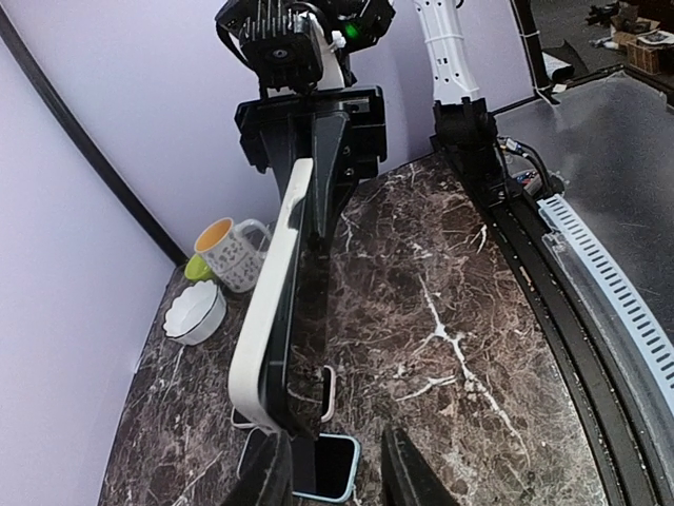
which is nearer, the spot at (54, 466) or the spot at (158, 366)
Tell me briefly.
The spot at (54, 466), it seems.
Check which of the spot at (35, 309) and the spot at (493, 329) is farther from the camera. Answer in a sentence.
The more distant is the spot at (35, 309).
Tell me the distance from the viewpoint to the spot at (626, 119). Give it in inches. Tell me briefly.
About 19.3 inches from the camera.
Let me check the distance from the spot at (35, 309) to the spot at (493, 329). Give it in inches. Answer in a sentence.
I get 29.1 inches.
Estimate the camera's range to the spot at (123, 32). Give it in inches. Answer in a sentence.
I'd estimate 22.9 inches.
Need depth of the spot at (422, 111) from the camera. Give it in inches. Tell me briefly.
Somewhere near 28.1 inches.
